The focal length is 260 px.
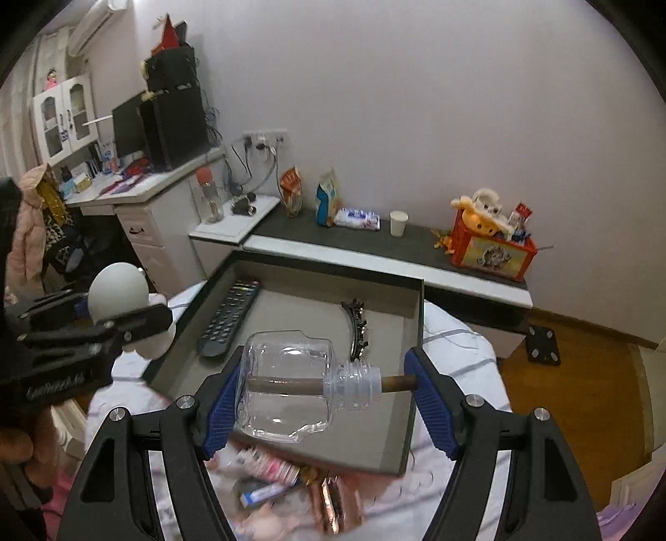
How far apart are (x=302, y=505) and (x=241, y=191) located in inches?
53.10

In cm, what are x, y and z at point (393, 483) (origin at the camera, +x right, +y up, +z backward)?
(6.3, -19.4, -19.0)

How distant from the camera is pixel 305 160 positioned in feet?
3.457

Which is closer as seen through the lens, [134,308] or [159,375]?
[134,308]

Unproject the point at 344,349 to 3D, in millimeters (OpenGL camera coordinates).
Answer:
(20, -78, -306)

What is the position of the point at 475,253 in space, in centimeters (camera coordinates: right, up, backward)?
(54.4, 11.8, -83.4)

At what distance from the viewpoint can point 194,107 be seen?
842 mm

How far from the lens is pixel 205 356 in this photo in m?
0.276

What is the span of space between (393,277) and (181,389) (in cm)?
30.4

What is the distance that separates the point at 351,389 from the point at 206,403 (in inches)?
2.43

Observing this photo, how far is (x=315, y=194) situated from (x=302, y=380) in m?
1.151

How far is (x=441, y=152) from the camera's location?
2.796 feet

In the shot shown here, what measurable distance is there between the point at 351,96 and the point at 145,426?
1.096 meters

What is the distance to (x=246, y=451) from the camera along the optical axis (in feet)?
0.626

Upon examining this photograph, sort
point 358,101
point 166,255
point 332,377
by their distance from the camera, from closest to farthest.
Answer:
point 332,377 < point 358,101 < point 166,255

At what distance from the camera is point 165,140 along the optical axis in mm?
781

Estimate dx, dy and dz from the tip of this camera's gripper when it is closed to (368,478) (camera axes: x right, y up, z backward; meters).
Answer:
(0.038, -0.153, -0.067)

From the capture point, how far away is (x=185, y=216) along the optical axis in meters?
0.989

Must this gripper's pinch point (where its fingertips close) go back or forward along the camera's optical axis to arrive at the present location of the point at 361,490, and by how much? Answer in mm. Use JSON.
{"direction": "forward", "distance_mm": 58}

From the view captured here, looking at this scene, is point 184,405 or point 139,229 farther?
point 139,229

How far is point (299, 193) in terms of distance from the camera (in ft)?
3.655

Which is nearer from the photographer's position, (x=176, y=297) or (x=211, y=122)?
(x=176, y=297)

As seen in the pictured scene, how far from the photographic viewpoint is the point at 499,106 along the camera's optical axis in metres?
0.625

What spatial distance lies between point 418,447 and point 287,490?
0.451ft

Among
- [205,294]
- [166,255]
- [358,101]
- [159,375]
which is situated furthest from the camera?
[166,255]

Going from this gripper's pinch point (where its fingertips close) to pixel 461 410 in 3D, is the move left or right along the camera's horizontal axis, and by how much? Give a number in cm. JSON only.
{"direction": "right", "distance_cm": 4.3}

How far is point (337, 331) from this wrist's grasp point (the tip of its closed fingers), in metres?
0.197
